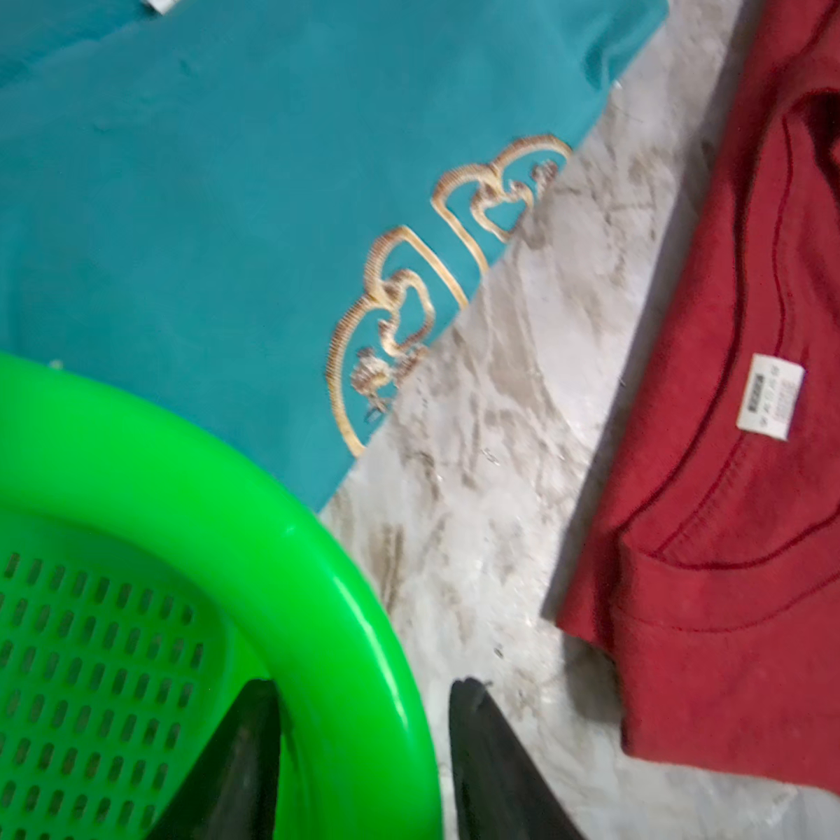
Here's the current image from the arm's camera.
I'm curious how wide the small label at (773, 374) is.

0.8 inches

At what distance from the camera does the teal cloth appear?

Roughly 5.5 inches.

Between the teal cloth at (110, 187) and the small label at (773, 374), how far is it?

I get 9.0 inches.

